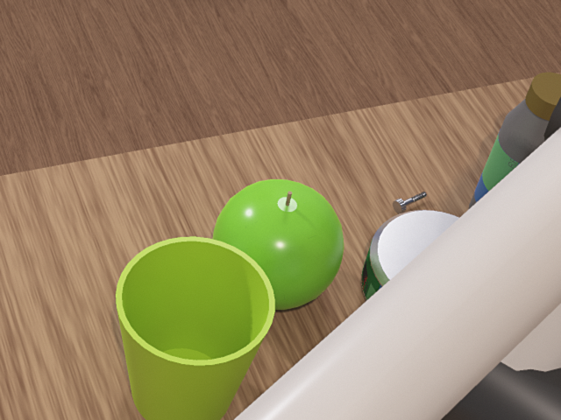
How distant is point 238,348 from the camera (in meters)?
0.629

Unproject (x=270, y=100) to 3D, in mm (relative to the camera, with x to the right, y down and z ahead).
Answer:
(-19, -205, 2099)

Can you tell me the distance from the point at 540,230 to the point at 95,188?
1.360 ft

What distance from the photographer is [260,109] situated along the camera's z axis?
2079 mm

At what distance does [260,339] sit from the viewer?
56.8cm

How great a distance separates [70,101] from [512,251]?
5.648ft

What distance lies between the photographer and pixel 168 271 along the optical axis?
0.614 m

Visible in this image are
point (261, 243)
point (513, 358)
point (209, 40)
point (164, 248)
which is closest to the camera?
point (513, 358)

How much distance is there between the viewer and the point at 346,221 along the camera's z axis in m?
0.748

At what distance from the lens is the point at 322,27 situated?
2.262 meters

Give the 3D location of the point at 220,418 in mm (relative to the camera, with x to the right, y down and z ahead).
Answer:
(-34, 118, 634)

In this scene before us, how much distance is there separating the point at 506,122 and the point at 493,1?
5.797ft

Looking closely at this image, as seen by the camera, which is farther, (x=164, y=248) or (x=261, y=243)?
(x=261, y=243)

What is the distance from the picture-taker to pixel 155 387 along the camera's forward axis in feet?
1.915

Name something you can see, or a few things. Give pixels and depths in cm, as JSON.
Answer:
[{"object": "cup", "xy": [191, 321], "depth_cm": 64.4}]

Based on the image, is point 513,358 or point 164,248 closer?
point 513,358

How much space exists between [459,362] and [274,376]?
1.008ft

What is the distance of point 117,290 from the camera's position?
575 millimetres
